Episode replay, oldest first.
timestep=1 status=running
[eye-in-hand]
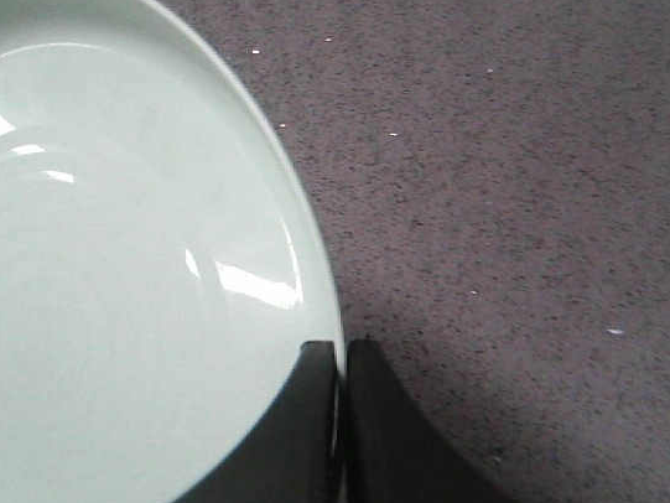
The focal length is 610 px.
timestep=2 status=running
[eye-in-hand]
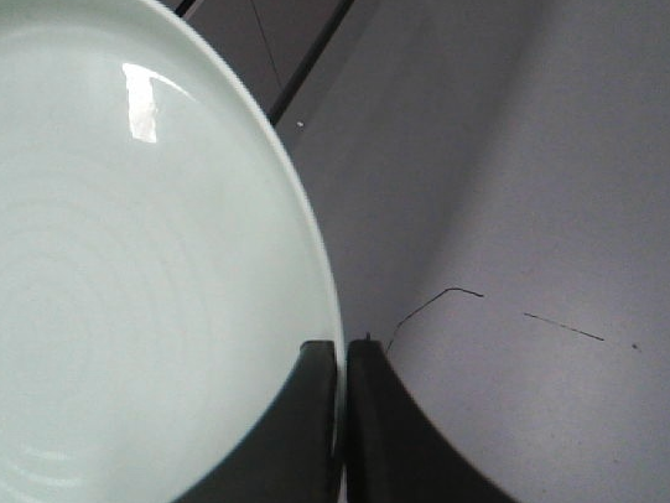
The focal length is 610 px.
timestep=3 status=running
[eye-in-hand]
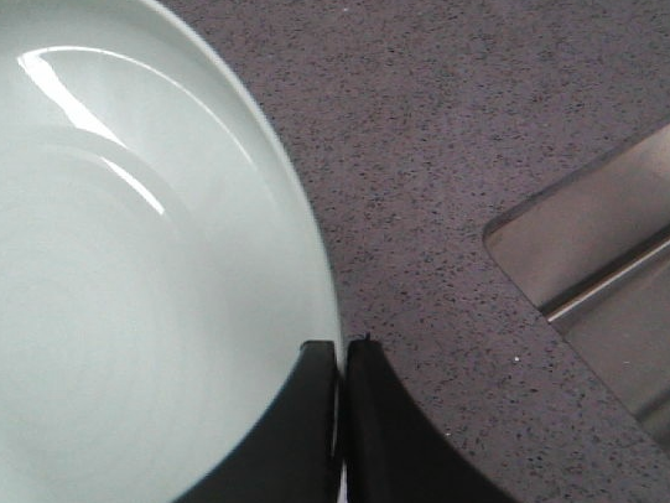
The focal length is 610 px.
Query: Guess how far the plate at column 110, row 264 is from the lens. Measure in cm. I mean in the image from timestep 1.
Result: 16.2
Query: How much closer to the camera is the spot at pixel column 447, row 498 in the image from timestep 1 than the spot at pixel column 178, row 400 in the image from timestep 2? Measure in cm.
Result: 6.0
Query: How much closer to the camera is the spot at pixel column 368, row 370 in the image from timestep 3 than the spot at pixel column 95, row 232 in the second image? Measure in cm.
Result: 6.0
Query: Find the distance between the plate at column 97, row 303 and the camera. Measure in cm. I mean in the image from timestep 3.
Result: 15.4
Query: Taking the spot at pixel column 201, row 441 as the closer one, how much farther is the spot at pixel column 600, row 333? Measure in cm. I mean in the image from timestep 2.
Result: 101.8
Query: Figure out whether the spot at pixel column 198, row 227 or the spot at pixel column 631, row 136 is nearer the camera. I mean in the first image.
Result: spot at pixel column 198, row 227
